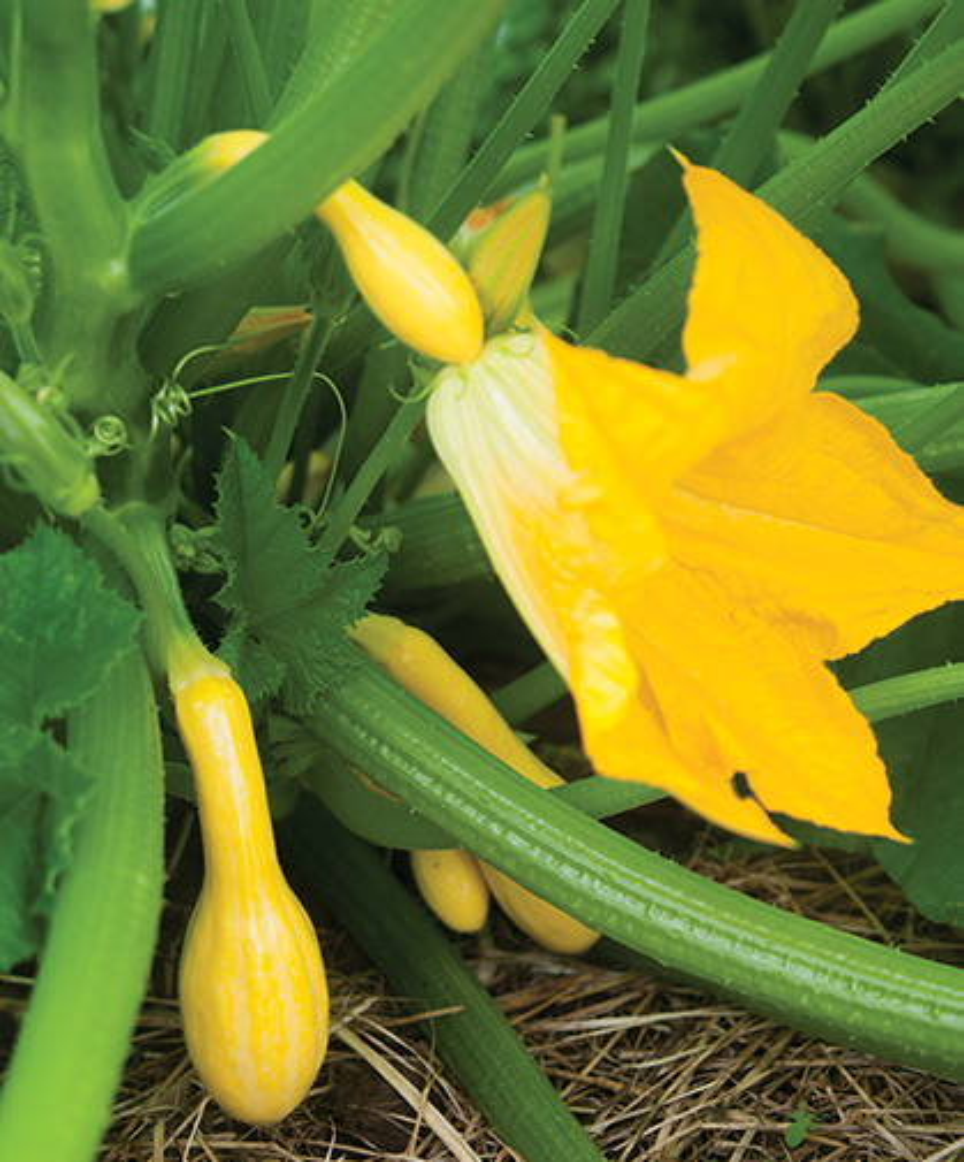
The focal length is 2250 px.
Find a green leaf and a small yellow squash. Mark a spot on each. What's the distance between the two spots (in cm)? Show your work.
Green leaf: pixel (281, 590), depth ≈ 62.1 cm
Small yellow squash: pixel (245, 928), depth ≈ 59.3 cm
Offset in the image plane ≈ 8.9 cm
Depth offset = 62.1 - 59.3 = 2.8 cm
Distance = √(offset in the image plane² + depth offset²) = √(8.9² + 2.8²) = 9.3 cm
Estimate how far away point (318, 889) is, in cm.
74.9
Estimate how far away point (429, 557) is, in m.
0.727
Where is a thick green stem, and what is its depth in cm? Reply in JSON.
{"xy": [146, 574], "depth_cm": 59.9}
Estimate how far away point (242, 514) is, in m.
0.614
